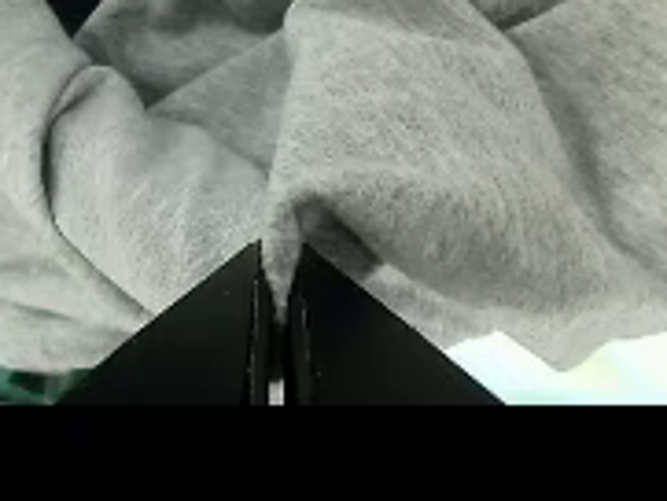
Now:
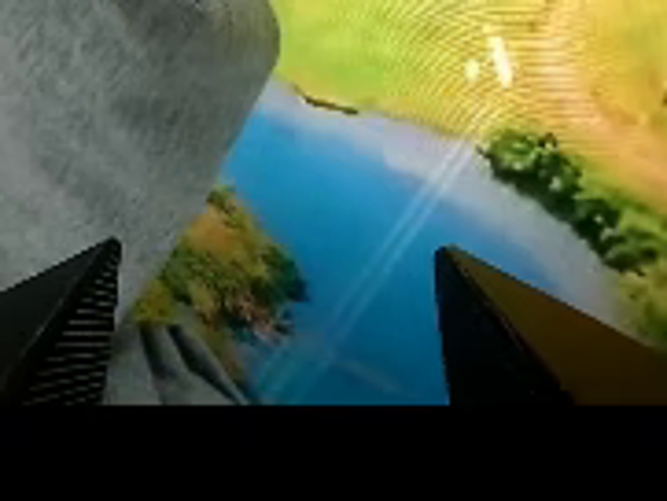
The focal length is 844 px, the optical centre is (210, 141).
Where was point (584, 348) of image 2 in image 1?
on the gripper
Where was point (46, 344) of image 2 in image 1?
on the gripper
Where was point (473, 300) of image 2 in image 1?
on the gripper
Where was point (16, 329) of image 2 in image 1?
on the gripper
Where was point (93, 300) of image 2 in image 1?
on the gripper
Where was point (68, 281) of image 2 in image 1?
on the gripper
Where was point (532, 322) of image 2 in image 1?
on the gripper
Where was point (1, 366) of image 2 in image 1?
on the gripper
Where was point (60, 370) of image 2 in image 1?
on the gripper
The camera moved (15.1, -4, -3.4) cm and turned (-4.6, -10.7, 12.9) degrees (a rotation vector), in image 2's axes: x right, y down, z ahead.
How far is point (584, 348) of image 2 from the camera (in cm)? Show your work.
Same point in image 1: it moves with the camera, so can't triangulate
Depth by eye ≈ 11.4 cm
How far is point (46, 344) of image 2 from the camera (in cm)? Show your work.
Same point in image 1: it moves with the camera, so can't triangulate
Depth by eye ≈ 12.7 cm
